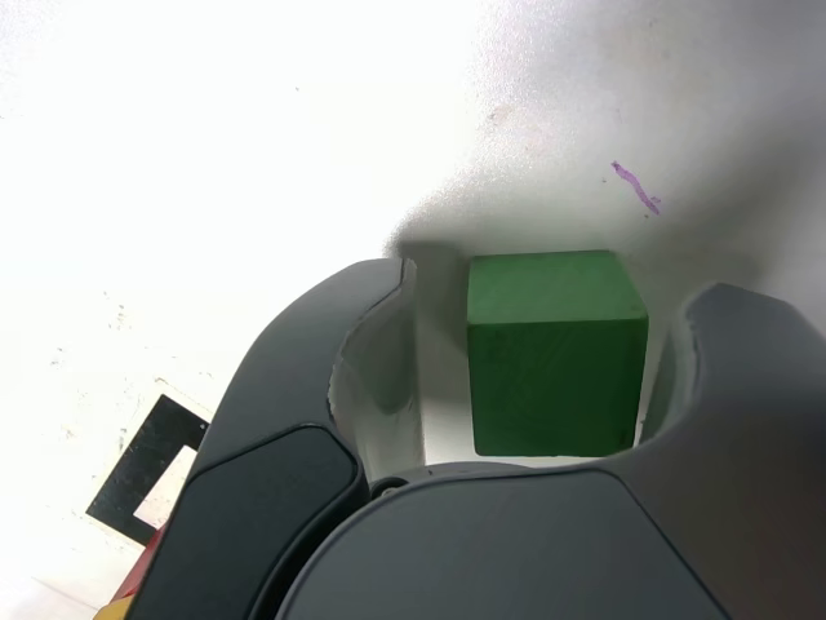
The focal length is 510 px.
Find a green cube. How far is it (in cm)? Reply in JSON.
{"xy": [559, 355], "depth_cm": 11.5}
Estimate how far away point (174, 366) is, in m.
0.185
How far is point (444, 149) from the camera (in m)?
0.135
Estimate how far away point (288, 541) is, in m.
0.060
